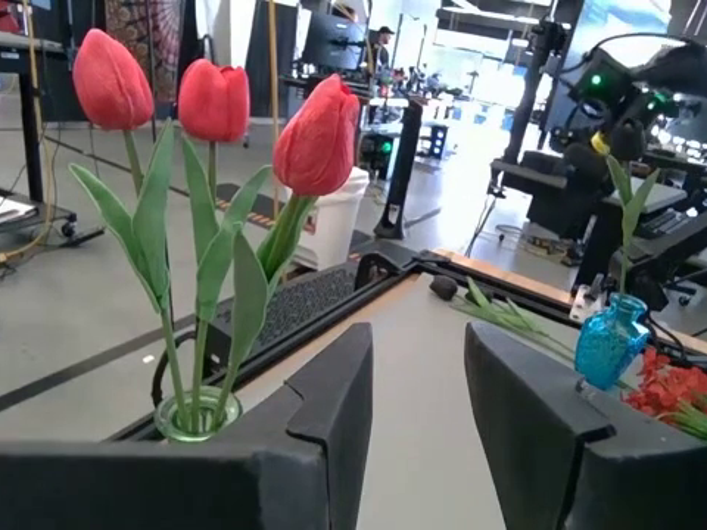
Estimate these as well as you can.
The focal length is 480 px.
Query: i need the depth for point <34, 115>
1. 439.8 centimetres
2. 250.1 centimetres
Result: 2.
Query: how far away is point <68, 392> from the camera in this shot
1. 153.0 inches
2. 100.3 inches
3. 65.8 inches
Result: 3.
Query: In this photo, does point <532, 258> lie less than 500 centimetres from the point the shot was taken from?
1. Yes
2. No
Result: 1.
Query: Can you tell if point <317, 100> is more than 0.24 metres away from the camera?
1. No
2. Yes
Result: 1.
